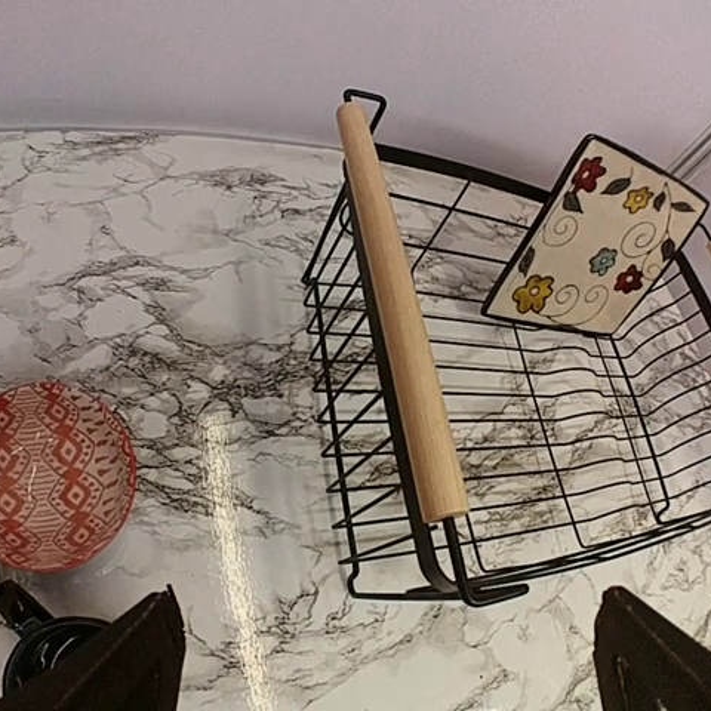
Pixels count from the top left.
Question: To swap the light round wooden handle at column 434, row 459 and the mug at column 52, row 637, which way should someone at the camera slide the mug, left or right?
Answer: Right

Question: In the camera image, which way does the gripper travel when it goes straight from the light round wooden handle over to the mug: left or right?
Answer: Left

